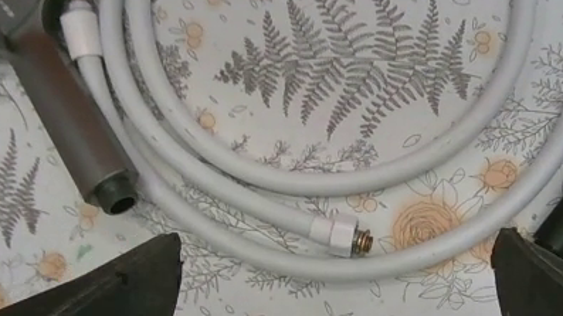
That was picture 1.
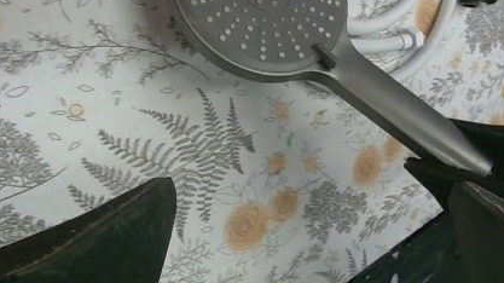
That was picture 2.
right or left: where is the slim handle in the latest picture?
right
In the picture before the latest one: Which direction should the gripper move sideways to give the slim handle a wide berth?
right
